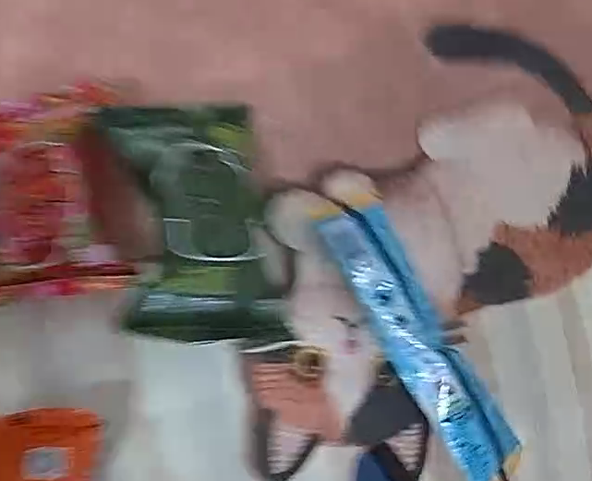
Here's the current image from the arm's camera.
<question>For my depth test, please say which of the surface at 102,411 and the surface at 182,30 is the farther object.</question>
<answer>The surface at 182,30.</answer>
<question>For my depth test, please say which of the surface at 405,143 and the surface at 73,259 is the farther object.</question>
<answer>The surface at 405,143.</answer>
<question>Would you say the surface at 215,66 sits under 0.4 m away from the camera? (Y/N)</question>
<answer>Y.</answer>
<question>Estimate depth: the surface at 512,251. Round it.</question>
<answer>About 0.31 m.</answer>
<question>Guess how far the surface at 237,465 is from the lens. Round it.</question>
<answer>About 0.27 m.</answer>
